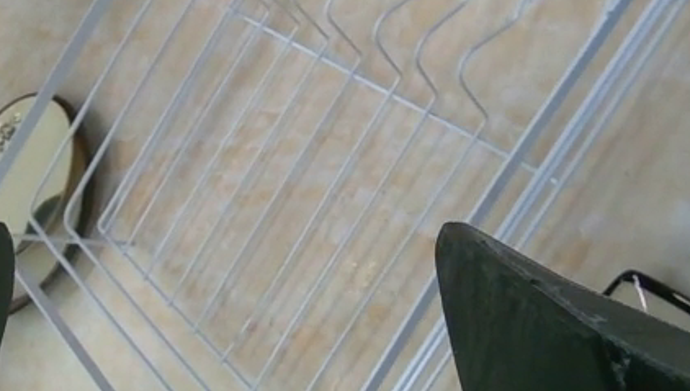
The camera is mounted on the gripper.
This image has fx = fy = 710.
foreground pick, the spot at pixel (134, 0) vs the spot at pixel (671, 260):
the spot at pixel (671, 260)
the spot at pixel (633, 143) compared to the spot at pixel (125, 71), nearer:
the spot at pixel (633, 143)
point-to-point distance the spot at pixel (134, 0)–the spot at pixel (125, 71):
0.07 meters
farther one between the spot at pixel (231, 301) and the spot at pixel (582, 242):
the spot at pixel (231, 301)
distance camera to the spot at pixel (403, 115):
0.44 meters
